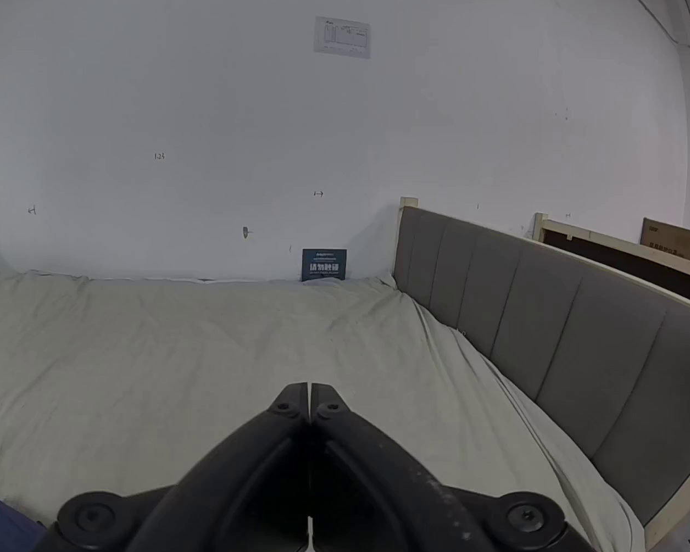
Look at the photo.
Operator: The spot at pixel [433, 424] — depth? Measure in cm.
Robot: 48.9 centimeters
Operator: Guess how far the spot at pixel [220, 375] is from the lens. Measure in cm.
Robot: 56.8 centimeters
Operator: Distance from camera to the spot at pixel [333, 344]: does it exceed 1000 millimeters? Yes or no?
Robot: No
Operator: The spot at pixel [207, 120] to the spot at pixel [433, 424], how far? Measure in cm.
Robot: 113.9 centimeters
